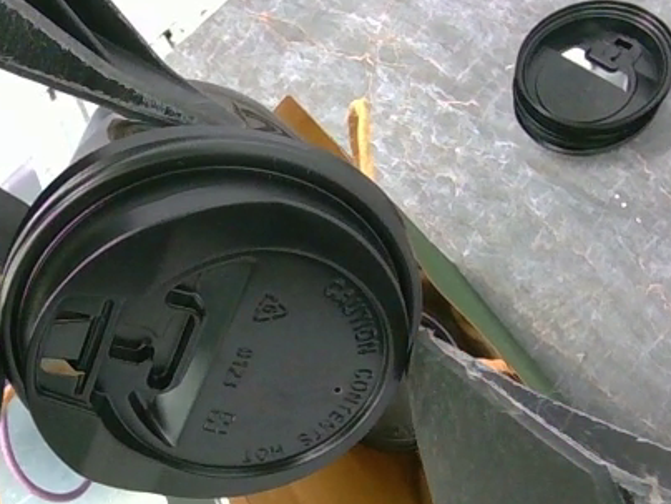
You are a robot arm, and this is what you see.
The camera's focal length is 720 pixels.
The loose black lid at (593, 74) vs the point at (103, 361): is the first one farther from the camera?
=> Yes
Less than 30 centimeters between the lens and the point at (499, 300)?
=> No
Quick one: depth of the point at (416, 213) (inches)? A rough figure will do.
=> Looks like 22 inches.
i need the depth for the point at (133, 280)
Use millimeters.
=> The depth is 125 millimeters.
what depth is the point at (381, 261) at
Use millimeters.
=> 142 millimeters, roughly.
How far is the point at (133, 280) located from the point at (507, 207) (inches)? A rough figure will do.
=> 18 inches or so.
